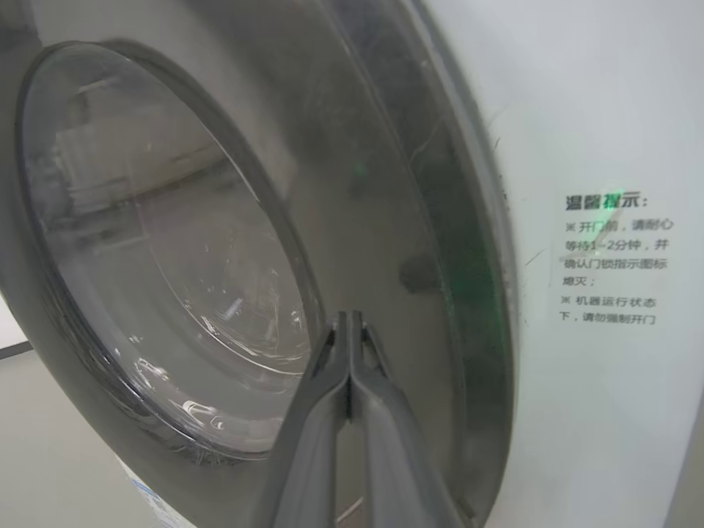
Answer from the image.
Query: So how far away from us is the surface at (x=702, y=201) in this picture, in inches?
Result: 4 inches
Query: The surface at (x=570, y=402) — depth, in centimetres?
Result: 14 centimetres
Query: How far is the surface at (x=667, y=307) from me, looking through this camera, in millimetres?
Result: 117 millimetres
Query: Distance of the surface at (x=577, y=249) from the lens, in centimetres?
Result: 12 centimetres
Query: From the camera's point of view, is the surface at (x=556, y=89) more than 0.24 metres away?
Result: no
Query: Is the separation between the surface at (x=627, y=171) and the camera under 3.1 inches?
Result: no
